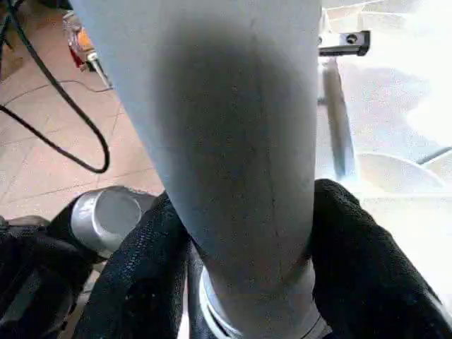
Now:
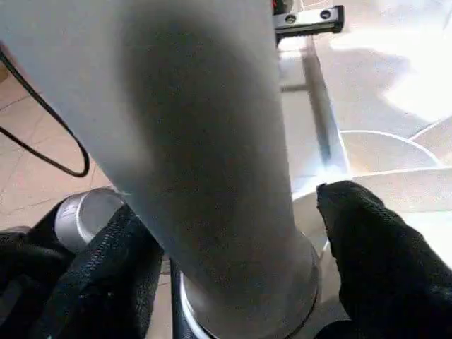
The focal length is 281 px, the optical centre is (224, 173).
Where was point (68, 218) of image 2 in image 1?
[85, 214]
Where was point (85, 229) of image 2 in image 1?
[100, 226]
